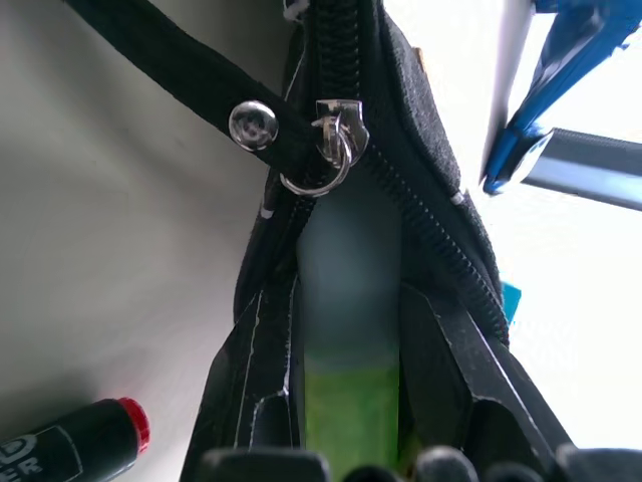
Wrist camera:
**Does the highlighter at <349, 330> fall at a range of less than 60 mm from the camera? Yes or no?**
No.

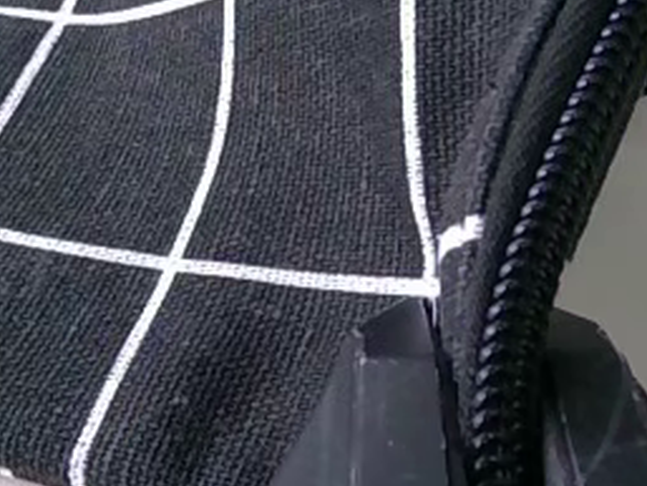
**Does the grid pouch at <210, 61> fall at a range of less than 300 mm from the camera? Yes or no?**
Yes.

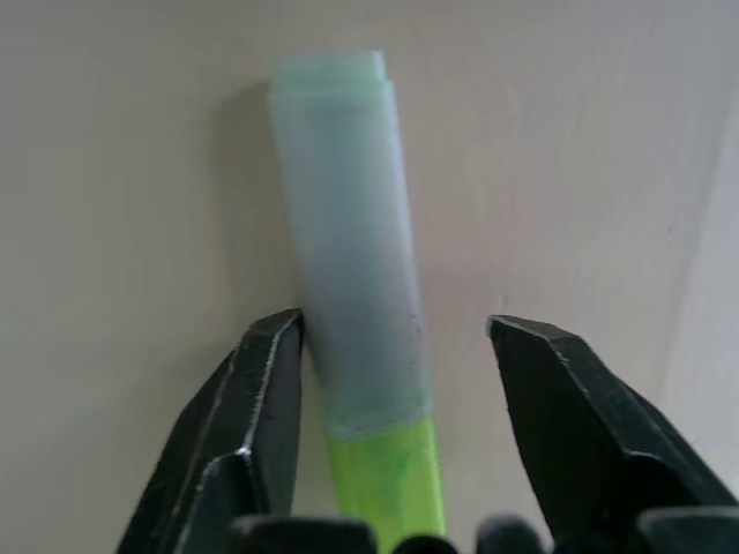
**Does the spot at pixel <527, 59> fall at a range of less than 45 mm from the camera? Yes or no?**
No.

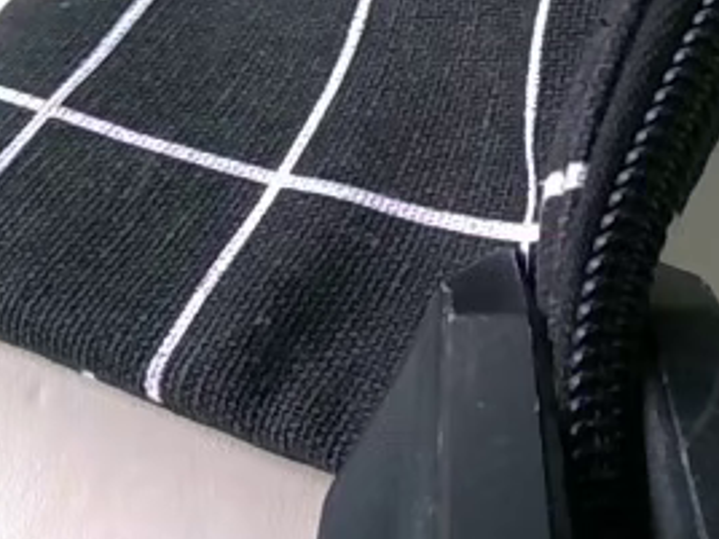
**Does the spot at pixel <138, 280> fall at a range of less than 200 mm from the camera? Yes or no?**
Yes.

